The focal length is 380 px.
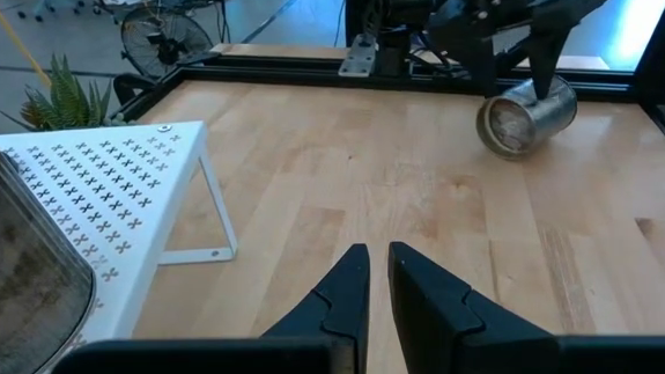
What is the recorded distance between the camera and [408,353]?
0.09 metres

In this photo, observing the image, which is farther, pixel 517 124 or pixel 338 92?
pixel 338 92

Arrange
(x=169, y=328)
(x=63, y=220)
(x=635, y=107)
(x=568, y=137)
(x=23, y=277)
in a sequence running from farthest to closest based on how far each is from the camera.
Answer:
(x=635, y=107) → (x=568, y=137) → (x=169, y=328) → (x=63, y=220) → (x=23, y=277)

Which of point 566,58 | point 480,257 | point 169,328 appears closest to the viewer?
point 169,328

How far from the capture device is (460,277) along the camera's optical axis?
0.32 m

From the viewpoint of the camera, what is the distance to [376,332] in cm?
28.3

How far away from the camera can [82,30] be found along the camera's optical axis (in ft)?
12.93

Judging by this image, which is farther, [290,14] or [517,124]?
[290,14]

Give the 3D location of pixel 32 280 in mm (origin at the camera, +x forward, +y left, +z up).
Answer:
(129, 103, -32)

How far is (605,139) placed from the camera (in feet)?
1.51

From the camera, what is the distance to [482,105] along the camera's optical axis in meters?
0.44

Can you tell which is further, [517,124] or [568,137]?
[568,137]

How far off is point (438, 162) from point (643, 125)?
28.8cm

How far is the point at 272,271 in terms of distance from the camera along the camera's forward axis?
1.102 feet

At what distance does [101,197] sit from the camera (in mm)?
211

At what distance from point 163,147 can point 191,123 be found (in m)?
0.03

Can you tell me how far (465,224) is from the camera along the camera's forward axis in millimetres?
365

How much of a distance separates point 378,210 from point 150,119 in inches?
15.39

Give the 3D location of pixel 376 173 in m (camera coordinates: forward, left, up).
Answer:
(0.437, -0.051, 0.016)

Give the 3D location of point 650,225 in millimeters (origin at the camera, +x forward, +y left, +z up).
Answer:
(347, -303, -36)

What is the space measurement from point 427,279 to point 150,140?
9.28 inches

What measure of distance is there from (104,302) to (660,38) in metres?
0.65

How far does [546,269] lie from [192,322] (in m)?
0.30
